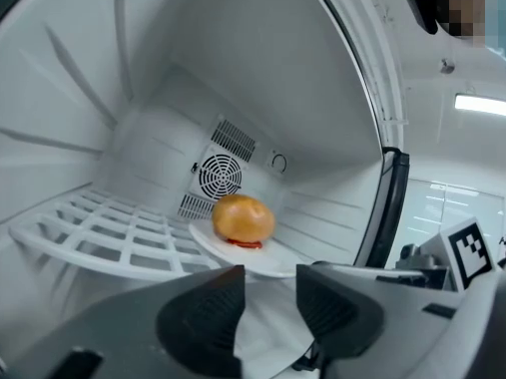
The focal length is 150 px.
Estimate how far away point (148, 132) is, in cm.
17.2
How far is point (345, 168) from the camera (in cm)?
29.4
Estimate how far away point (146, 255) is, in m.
0.08
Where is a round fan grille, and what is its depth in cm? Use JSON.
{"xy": [221, 176], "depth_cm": 25.5}
